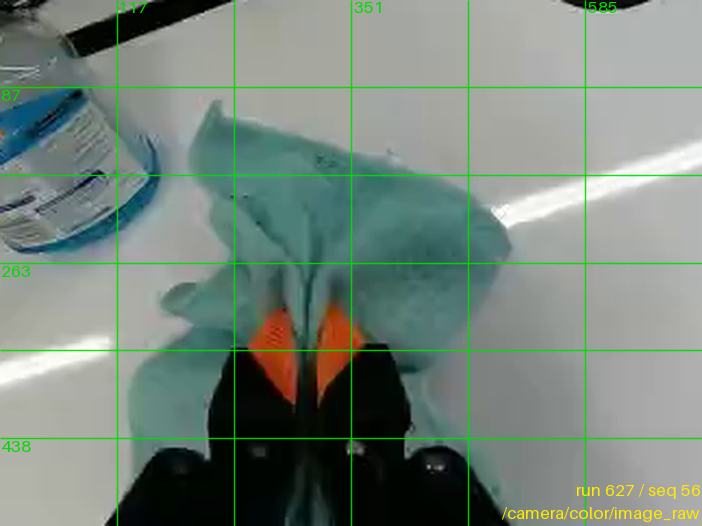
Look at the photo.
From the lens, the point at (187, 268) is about 31.7 cm away.
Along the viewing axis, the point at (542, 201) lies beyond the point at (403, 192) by 14.5 cm.
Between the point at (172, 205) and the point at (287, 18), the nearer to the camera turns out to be the point at (172, 205).
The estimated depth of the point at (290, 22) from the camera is 38.3 cm.
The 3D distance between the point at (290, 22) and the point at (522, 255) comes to 24.2 cm.
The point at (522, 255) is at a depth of 30.1 cm.
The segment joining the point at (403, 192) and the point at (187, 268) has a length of 19.3 cm.
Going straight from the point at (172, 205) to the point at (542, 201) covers 23.1 cm.
